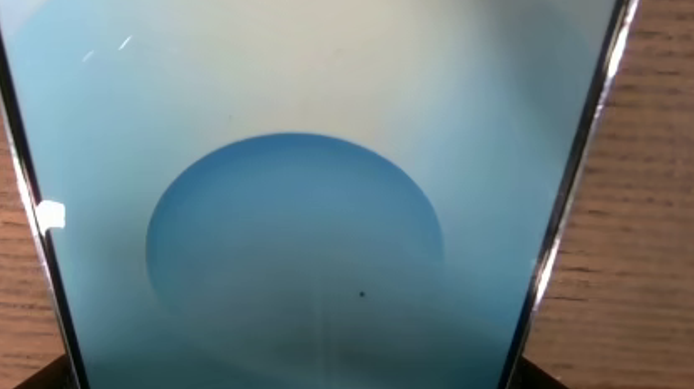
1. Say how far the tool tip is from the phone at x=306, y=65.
It's 5.8 cm.
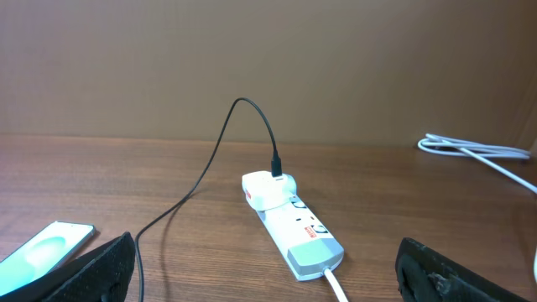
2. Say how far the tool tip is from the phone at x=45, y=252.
It's 36.1 cm.
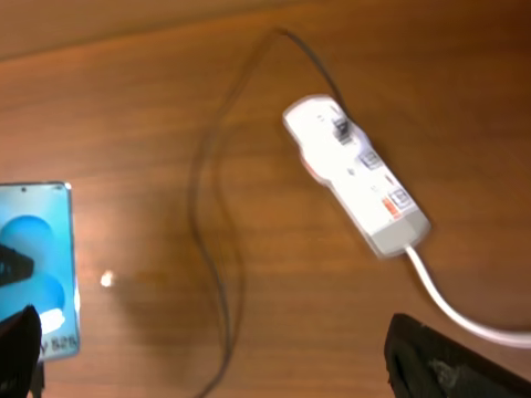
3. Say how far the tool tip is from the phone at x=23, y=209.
It's 24.0 cm.
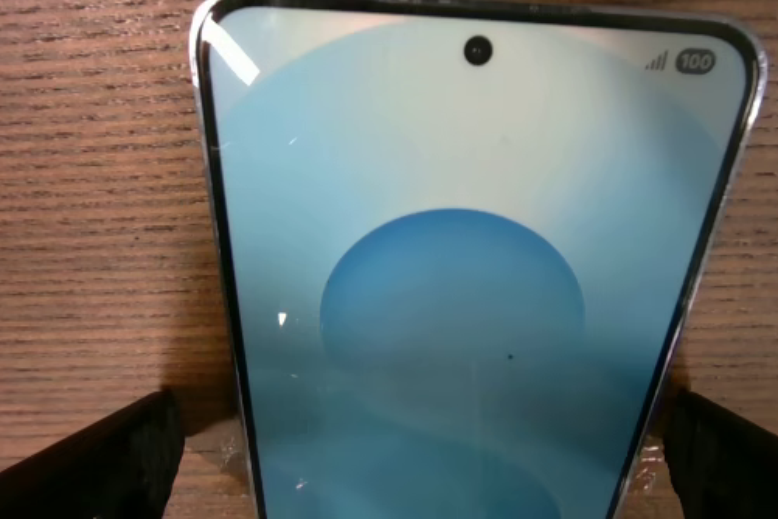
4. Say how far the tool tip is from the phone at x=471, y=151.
It's 5.3 cm.
